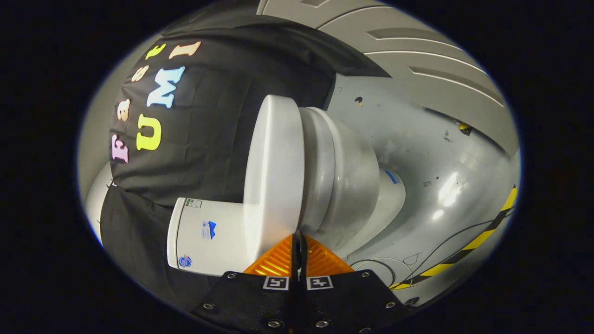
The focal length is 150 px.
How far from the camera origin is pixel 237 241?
1.342 ft

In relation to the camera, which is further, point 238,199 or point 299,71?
point 238,199

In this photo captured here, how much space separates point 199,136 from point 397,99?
1130 millimetres

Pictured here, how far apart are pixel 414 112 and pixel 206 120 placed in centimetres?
110.4

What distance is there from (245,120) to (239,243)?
80.8 centimetres

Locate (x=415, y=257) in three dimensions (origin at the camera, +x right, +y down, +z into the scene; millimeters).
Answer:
(306, 260, 258)

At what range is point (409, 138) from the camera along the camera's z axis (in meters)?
0.38

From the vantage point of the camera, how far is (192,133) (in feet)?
2.66

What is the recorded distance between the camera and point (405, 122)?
394mm

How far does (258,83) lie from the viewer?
0.77 m

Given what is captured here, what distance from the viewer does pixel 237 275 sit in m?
0.07

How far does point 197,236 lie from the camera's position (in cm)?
36.1

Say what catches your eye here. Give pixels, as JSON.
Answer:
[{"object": "toilet", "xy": [343, 181]}]

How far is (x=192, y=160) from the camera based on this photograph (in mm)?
888

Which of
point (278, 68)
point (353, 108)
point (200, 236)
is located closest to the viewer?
point (200, 236)

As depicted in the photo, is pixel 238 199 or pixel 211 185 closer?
pixel 211 185

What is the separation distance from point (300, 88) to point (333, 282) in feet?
3.47

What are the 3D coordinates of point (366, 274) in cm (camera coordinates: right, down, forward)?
(3.8, 6.9, 6.4)
